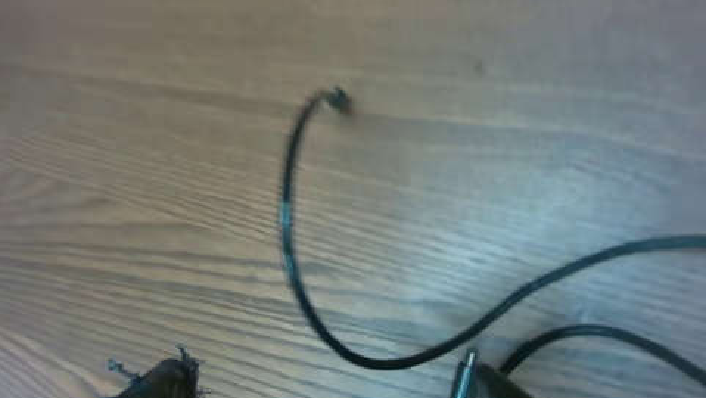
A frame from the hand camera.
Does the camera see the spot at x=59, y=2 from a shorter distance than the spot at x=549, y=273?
Nope.
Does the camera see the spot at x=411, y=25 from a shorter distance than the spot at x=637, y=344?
Nope.
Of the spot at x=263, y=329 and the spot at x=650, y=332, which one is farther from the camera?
The spot at x=263, y=329.
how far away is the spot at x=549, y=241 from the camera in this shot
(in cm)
24.1 cm.
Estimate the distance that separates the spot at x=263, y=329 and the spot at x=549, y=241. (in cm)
16.7 cm.
